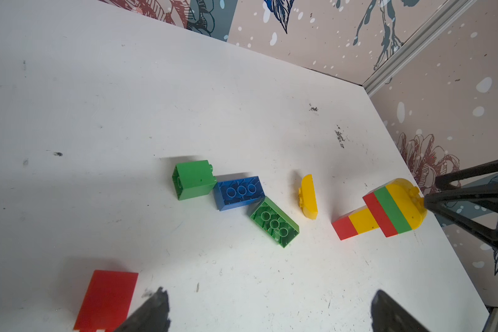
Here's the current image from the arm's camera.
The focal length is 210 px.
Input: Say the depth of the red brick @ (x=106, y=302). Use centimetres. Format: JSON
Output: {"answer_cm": 16.2}
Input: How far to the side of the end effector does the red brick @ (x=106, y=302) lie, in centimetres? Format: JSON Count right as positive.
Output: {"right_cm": -12.6}
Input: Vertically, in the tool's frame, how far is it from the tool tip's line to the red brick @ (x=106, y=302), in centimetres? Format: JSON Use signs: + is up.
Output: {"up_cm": -6.3}
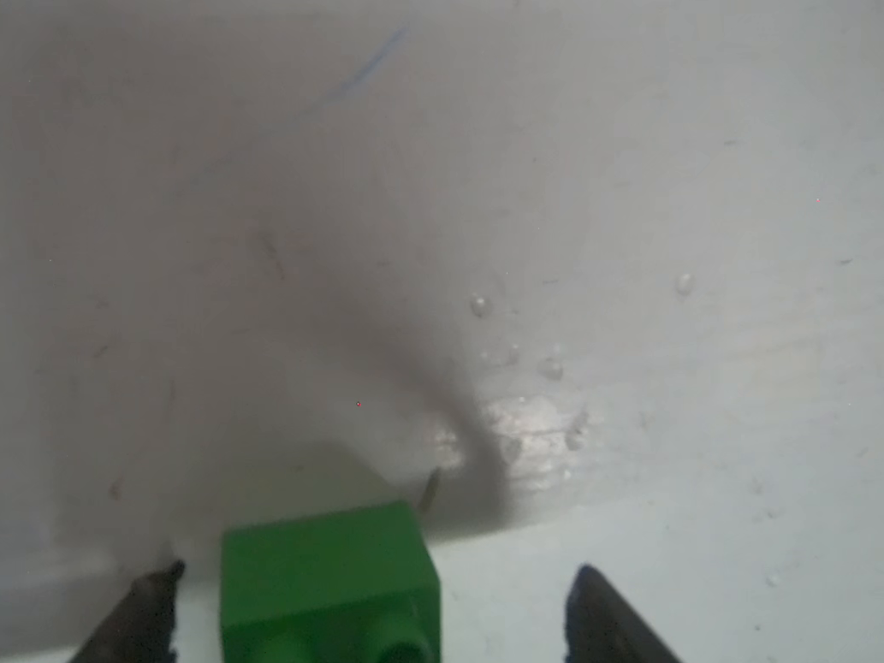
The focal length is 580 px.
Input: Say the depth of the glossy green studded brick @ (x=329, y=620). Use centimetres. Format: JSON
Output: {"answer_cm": 7.6}
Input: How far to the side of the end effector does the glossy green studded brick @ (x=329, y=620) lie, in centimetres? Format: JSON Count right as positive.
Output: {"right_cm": -0.5}
